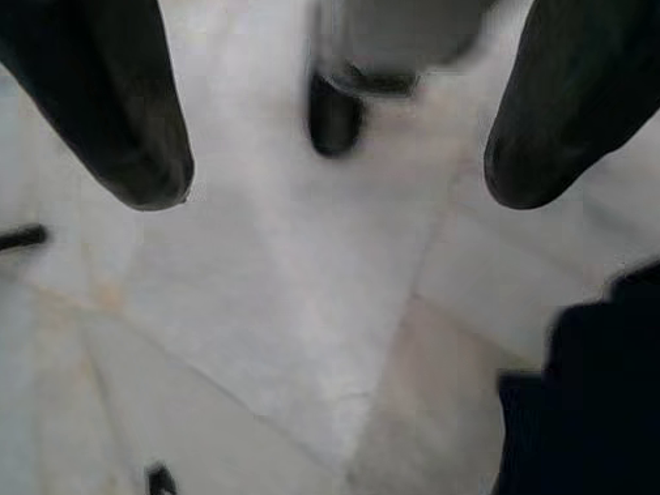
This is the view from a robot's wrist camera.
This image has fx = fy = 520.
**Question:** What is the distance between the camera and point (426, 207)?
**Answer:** 0.607 m

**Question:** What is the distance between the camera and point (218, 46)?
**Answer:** 0.600 m

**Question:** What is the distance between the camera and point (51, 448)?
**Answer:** 0.604 m

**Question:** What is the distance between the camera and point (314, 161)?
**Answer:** 0.606 m

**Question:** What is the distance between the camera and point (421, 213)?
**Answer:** 0.607 m

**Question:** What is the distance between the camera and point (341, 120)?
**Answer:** 0.556 m

